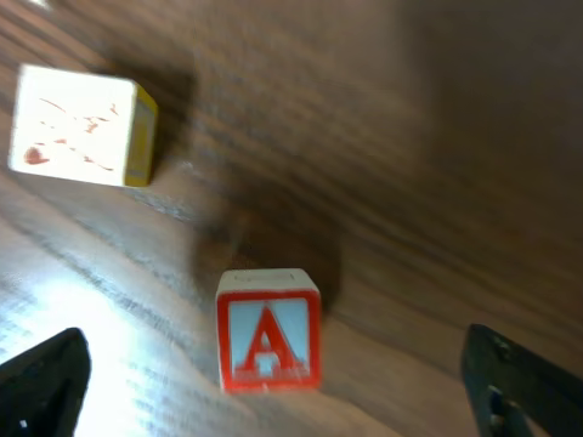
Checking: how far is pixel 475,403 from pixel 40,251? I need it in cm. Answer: Just about 13.9 centimetres.
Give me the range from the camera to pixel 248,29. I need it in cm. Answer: I'd estimate 13.7 centimetres.
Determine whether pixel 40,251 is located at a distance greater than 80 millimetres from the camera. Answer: yes
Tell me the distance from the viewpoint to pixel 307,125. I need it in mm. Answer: 141 millimetres, roughly.
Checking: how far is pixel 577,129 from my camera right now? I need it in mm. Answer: 153 millimetres from the camera.
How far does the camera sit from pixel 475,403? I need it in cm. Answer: Approximately 9.3 centimetres.
